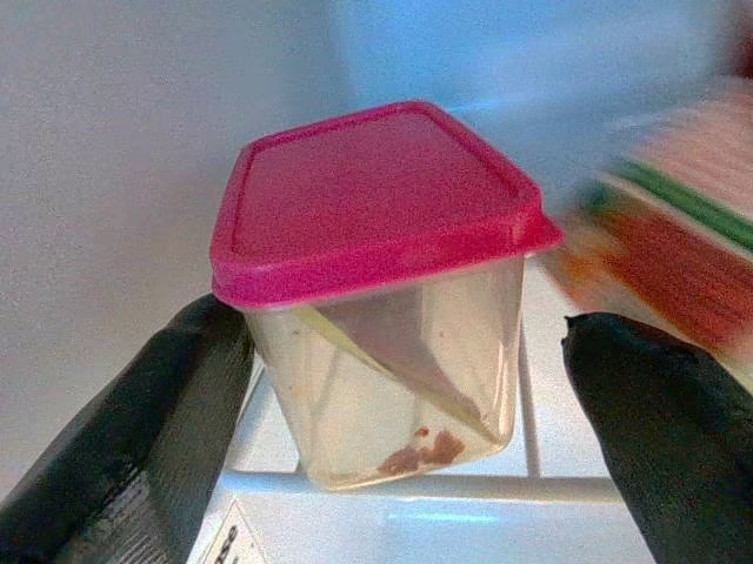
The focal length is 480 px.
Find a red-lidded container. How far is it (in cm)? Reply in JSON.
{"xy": [374, 232], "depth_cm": 7.8}
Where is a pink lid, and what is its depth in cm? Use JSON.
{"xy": [388, 194], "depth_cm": 9.4}
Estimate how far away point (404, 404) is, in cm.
10.1
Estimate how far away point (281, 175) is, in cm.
11.4
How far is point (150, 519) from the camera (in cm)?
6.0
